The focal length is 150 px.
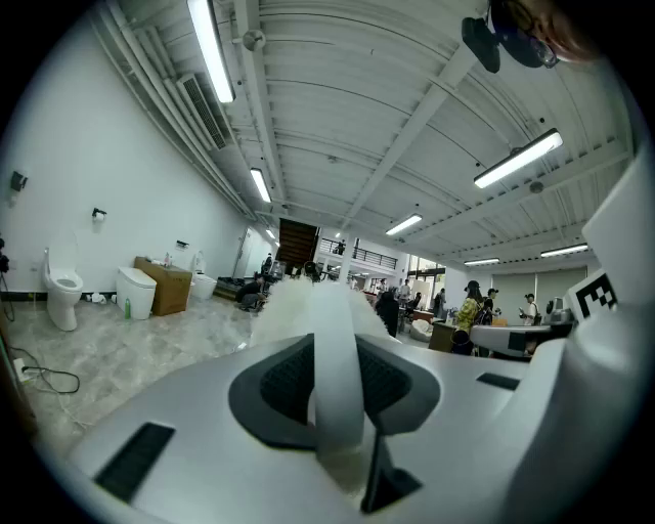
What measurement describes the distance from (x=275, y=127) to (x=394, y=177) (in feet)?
6.189

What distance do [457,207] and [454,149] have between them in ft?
4.310

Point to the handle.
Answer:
(337, 381)

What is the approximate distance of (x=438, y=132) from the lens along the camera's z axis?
1.193 m

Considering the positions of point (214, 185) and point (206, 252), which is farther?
point (206, 252)

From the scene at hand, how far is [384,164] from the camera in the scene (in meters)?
1.860

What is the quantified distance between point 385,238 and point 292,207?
9.505 feet

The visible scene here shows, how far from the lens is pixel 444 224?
278.9 cm

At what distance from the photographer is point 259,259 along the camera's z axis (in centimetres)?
572.1

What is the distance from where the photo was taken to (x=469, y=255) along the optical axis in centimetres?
380.5

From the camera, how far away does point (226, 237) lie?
3.996 metres

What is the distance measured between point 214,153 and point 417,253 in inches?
235.82

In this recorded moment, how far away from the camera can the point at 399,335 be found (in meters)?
3.948

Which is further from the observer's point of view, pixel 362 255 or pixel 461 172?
pixel 362 255

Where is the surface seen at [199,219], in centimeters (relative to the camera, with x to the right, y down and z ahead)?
(-276.4, -87.0, 268.8)

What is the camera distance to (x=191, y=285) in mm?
2157

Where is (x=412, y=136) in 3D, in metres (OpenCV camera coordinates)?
(0.891, -1.300, 1.243)

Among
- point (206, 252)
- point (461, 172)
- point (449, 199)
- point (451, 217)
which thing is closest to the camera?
point (461, 172)
